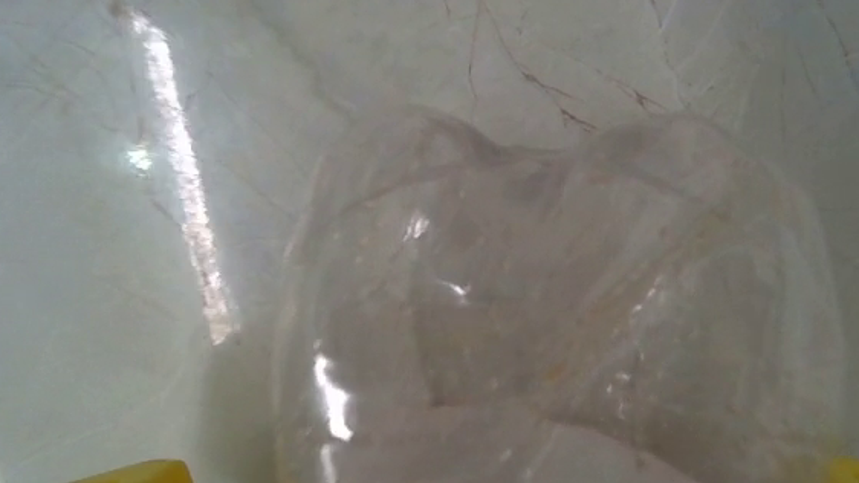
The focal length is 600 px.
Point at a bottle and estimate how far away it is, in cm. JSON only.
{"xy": [557, 352], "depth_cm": 9.6}
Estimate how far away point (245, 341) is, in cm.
10.6
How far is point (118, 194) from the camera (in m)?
0.104
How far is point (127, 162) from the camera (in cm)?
10.3
